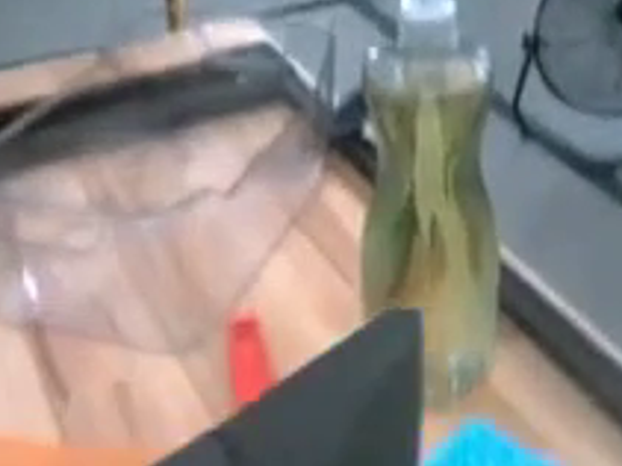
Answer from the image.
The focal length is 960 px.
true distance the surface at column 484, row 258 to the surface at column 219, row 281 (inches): 6.9
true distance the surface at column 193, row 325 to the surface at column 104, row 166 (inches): 8.7
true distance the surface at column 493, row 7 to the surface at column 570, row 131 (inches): 32.3
